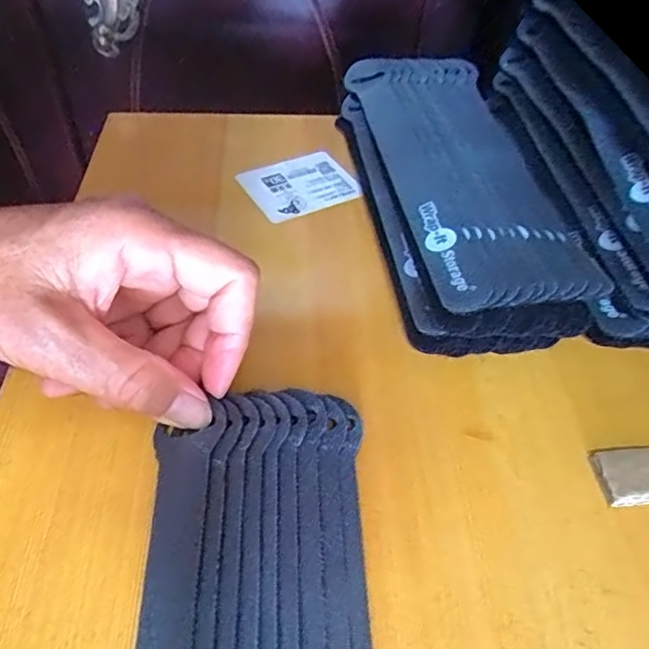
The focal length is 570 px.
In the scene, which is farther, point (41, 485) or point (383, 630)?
point (41, 485)

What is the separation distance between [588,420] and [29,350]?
0.199m

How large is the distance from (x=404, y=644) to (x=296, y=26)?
0.454 metres

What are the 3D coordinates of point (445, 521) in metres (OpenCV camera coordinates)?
(0.041, 0.066, 0.191)

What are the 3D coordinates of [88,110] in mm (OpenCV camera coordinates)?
(-199, -180, 483)

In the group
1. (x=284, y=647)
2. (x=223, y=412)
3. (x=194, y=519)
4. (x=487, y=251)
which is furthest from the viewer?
(x=487, y=251)

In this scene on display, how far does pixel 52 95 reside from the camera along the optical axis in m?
0.472

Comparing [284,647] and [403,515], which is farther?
[403,515]

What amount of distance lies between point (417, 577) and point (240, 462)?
0.067 m

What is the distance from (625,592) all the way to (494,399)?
0.249 ft

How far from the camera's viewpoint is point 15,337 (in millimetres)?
174

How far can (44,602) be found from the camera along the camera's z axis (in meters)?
0.169

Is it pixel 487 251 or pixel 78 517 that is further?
pixel 487 251

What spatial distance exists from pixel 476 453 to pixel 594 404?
2.15 inches

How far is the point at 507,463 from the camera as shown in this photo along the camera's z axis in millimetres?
205

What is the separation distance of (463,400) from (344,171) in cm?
16.8

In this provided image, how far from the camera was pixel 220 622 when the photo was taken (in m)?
0.159

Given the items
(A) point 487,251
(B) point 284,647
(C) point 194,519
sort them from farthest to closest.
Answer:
1. (A) point 487,251
2. (C) point 194,519
3. (B) point 284,647

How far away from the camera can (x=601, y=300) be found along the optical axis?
0.222 meters

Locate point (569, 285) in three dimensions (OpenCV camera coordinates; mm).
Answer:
(93, -15, 216)

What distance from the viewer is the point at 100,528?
185 millimetres

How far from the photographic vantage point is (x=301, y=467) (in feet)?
0.634

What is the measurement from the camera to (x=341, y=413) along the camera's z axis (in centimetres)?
21.1
